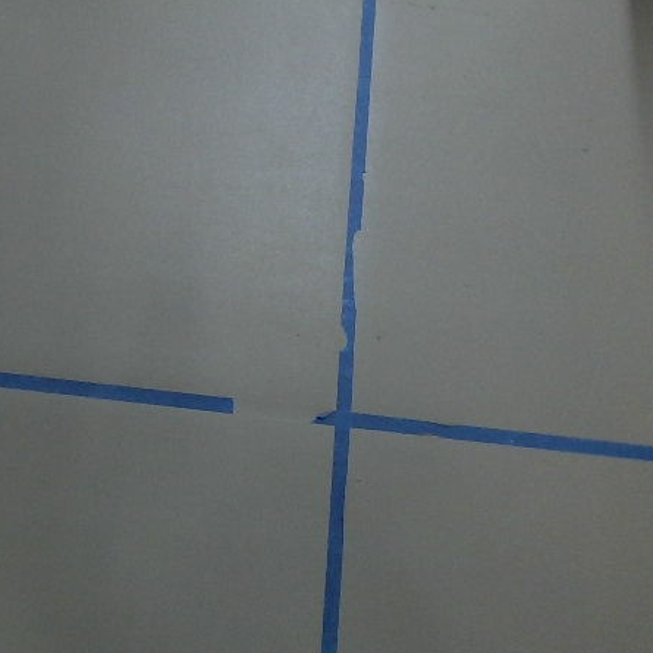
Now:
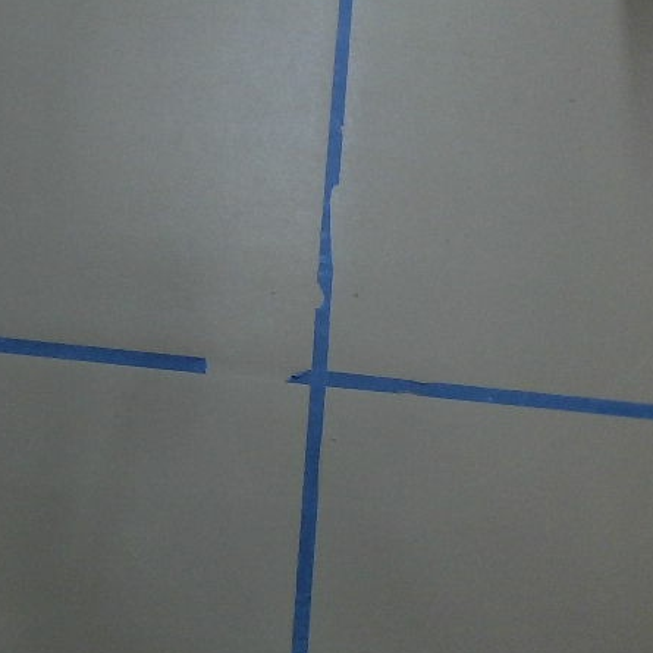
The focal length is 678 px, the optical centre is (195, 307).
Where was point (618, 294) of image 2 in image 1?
[634, 338]
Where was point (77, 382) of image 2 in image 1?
[107, 420]
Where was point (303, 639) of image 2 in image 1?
out of view
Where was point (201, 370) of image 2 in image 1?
[228, 410]
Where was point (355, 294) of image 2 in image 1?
[378, 336]
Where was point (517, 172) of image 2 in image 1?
[533, 219]
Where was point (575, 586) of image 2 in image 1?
[597, 627]
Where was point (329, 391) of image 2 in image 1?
[353, 432]
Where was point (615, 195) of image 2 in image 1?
[629, 242]
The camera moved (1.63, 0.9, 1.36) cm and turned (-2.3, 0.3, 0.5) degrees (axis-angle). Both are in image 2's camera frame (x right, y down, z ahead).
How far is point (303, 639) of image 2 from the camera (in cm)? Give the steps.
Same point in image 1: out of view, so can't triangulate
Depth: about 39.9 cm
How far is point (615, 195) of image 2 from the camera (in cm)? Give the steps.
Same point in image 1: (629, 242)
Lens distortion: small
Without the rotation = (629, 242) rotated by (2.3, -0.3, -0.5) degrees = (625, 211)
Disparity in y = 211 - 195 = 16 px
Pixels from centre = 211 - 307 = -96 px
Depth = (focal length * move down - pixels from centre * move ahead) / disparity = (678 * 0.9 - (-96) * 1.36) / 16 = (610.2 - (-130.56)) / 16 = 740.76 / 16 = 46.3 cm
